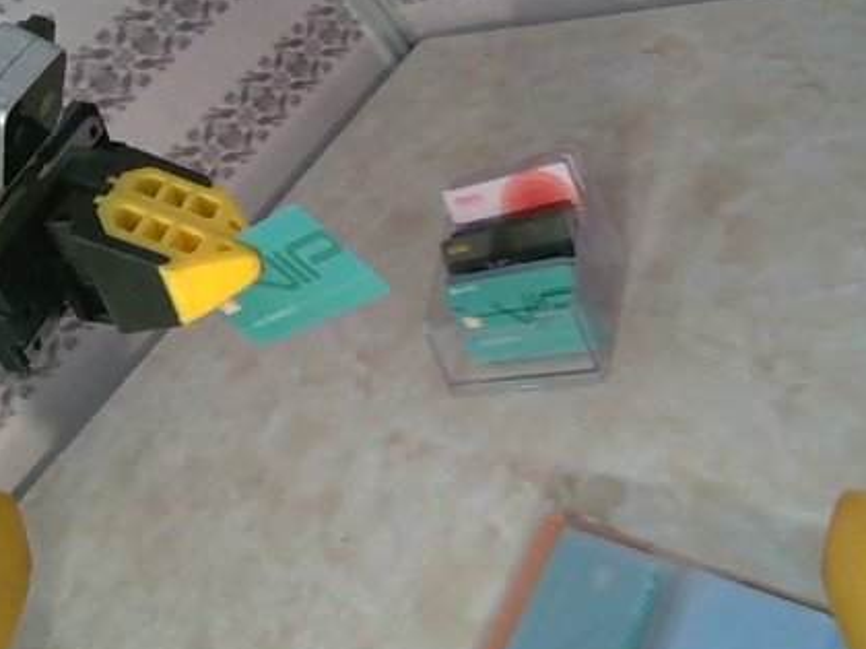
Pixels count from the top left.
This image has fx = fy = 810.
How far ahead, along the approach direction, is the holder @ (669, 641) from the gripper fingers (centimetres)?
15.4 cm forward.
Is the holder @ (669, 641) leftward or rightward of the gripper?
For the holder @ (669, 641), it's right.
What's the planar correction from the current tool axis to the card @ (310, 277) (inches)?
Aligning the claw with the card @ (310, 277) in the gripper's frame takes 1.8 in to the left and 3.4 in down.
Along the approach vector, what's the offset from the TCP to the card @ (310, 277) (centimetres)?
Close to 21.4 cm.
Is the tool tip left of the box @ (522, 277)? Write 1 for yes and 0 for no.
1
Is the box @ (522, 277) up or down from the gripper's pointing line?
For pointing at the box @ (522, 277), the required vertical shift in gripper coordinates is down.
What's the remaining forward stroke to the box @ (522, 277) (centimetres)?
34.2 cm.
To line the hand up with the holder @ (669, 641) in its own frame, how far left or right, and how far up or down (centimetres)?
Move the gripper 10.1 cm to the right and 22.4 cm down.
